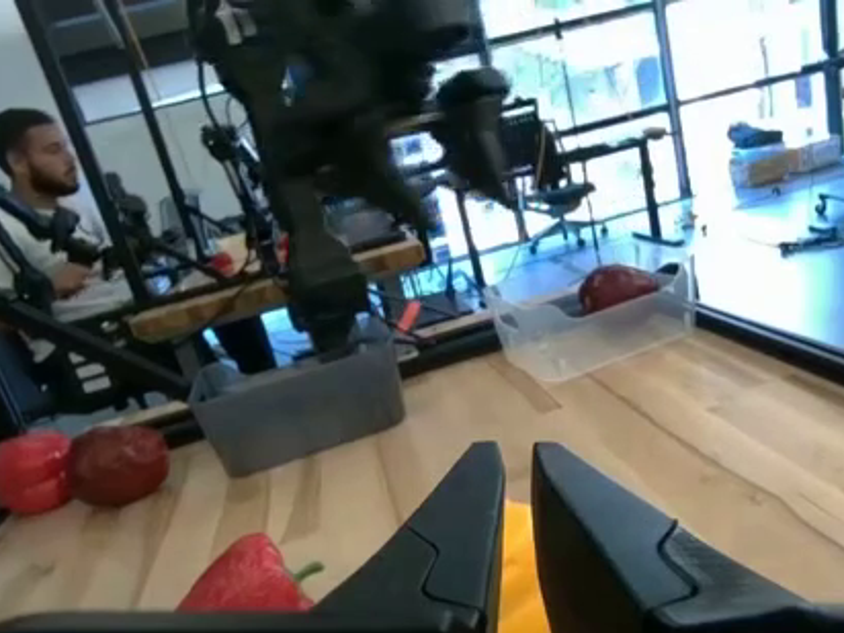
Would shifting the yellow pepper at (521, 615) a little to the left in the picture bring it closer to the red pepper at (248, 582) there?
yes
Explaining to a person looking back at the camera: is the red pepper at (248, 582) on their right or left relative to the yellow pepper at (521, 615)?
right
